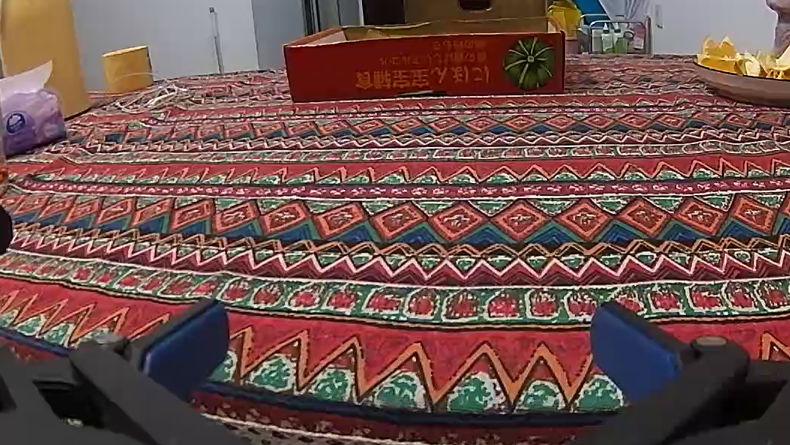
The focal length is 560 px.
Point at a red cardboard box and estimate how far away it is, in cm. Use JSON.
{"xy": [486, 57], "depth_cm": 60.2}
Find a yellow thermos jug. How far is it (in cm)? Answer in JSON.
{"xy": [33, 23], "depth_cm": 68.0}
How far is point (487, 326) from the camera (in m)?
0.22
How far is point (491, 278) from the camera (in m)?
0.25
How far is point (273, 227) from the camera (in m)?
0.33
